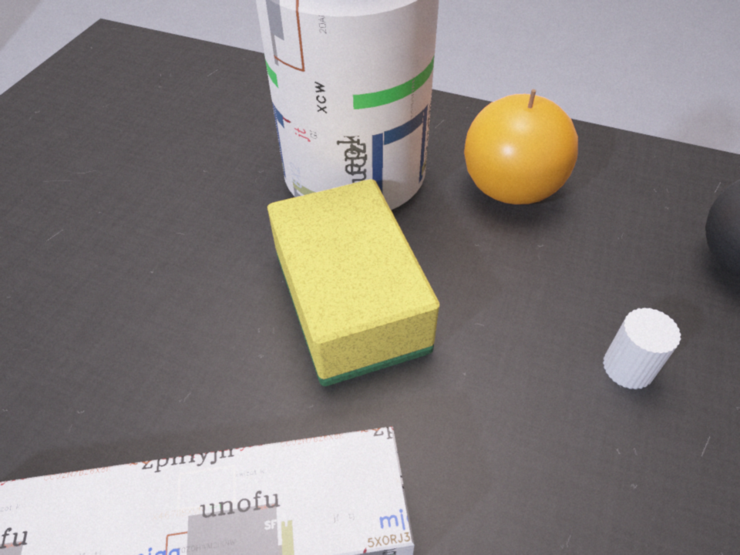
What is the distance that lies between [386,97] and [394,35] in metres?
0.031

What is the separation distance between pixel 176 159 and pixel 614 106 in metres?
1.425

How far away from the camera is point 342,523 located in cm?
20.6

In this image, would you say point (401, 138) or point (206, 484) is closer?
point (206, 484)

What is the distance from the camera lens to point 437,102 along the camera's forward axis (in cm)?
41.9

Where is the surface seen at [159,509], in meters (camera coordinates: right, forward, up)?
(-0.073, 0.210, -0.081)

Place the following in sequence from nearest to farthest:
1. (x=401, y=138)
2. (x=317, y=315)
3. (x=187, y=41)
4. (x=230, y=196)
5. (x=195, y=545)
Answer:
1. (x=195, y=545)
2. (x=317, y=315)
3. (x=401, y=138)
4. (x=230, y=196)
5. (x=187, y=41)

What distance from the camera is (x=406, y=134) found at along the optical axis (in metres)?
0.310

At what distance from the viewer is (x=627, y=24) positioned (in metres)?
1.793

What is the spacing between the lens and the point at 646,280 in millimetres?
318

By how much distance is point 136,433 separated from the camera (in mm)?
267

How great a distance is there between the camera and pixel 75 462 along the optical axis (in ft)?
0.851

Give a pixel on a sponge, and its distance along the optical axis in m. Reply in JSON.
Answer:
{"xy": [353, 281], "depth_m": 0.269}

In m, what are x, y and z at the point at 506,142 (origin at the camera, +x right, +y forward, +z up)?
(0.071, 0.314, 0.070)

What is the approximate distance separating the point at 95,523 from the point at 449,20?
185.9 centimetres

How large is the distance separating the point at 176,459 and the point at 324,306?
0.085 m

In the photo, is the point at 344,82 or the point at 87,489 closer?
the point at 87,489

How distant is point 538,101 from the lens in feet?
1.061
